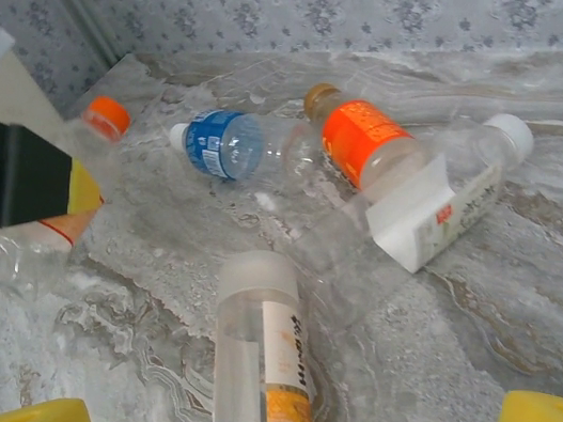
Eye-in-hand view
- Suppose wrapping paper unrolled sideways across the frame reached the blue-label bottle @ (230,144) first and the white-label bottle @ (450,203) second. Which edge, right or left, did it start at?
= left
- The white-label bottle @ (450,203) lands on which side, right or left, if the image is flipped side-to-side?
= left
- Which edge of the photo, left or right, is the orange-label bottle @ (368,144) farther from?
= left
- If the orange-label bottle @ (368,144) drifted to the left in the image and the blue-label bottle @ (230,144) didn't move, would the two get closer horizontally?
= yes
